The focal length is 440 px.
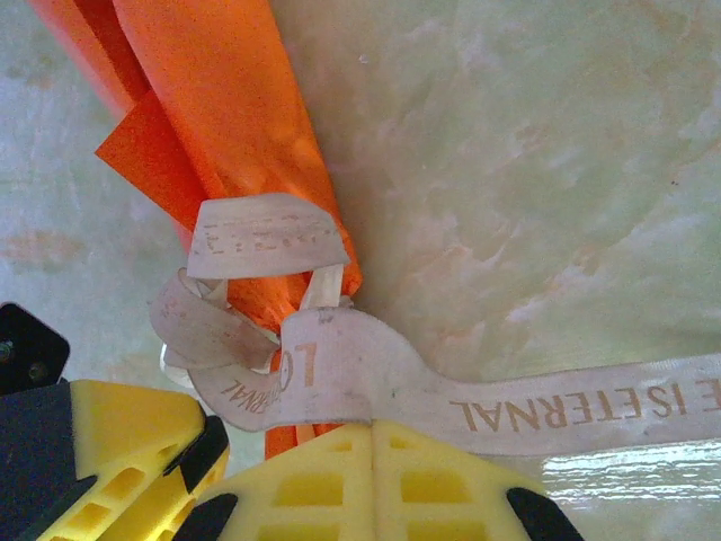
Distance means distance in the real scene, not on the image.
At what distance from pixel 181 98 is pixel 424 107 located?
9.4cm

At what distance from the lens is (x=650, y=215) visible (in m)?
0.144

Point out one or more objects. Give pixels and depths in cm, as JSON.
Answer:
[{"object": "cream ribbon", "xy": [507, 407], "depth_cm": 14.8}]

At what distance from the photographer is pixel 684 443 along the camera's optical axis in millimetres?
146

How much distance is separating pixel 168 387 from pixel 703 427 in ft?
1.082

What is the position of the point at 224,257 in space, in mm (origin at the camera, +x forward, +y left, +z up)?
(137, 43, 4)

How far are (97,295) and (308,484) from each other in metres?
0.380

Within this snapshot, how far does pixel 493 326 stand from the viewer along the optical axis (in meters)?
0.181

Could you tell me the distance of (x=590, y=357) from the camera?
0.530 feet

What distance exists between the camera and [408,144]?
18.8cm

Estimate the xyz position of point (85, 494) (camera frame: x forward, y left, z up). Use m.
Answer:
(0.119, 0.076, -0.061)

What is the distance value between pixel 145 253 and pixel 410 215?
223mm

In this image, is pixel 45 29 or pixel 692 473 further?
pixel 45 29

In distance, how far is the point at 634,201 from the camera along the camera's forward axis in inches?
5.72

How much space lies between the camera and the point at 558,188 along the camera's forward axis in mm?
158

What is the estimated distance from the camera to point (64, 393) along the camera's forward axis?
135mm

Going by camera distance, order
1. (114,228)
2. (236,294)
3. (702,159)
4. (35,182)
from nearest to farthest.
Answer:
1. (702,159)
2. (236,294)
3. (114,228)
4. (35,182)

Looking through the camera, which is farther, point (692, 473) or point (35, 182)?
point (35, 182)
